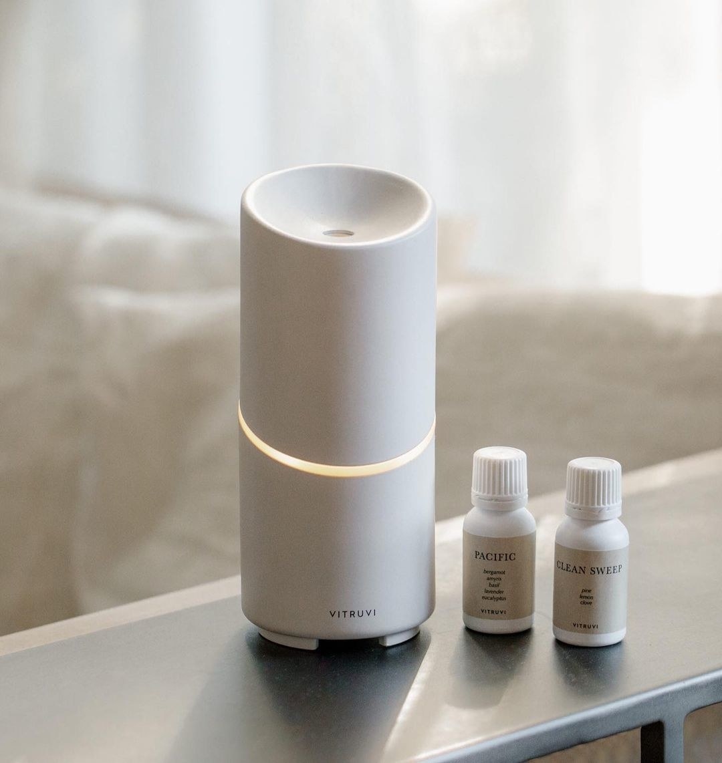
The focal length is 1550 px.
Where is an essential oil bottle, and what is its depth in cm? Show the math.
Location: (591, 557)
Opposite edges: (589, 645), (593, 458)
Apparent span = √((593 - 589)² + (645 - 458)²) = 187 px
Actual span ≈ 7.4 cm
Distance = focal length × actual span / apparent span = 1550 × 7.4 / 187 = 61.3 cm
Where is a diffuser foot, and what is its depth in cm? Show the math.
Location: (290, 640)
Opposite edges: (258, 631), (317, 646)
Apparent span = √((317 - 258)² + (646 - 631)²) = 61 px
Actual span ≈ 2.5 cm
Distance = focal length × actual span / apparent span = 1550 × 2.5 / 61 = 63.5 cm
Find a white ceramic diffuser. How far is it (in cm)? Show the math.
Location: (337, 405)
Opposite edges: (337, 165), (337, 638)
Apparent span = 638 - 165 = 473 px
Actual span ≈ 18.3 cm
Distance = focal length × actual span / apparent span = 1550 × 18.3 / 473 = 60.0 cm
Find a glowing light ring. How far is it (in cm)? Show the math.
Location: (333, 468)
Opposite edges: (246, 435), (420, 454)
Apparent span = √((420 - 246)² + (454 - 435)²) = 175 px
Actual span ≈ 6.8 cm
Distance = focal length × actual span / apparent span = 1550 × 6.8 / 175 = 60.2 cm
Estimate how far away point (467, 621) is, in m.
0.637
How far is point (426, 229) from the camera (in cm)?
59.0
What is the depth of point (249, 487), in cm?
61.4
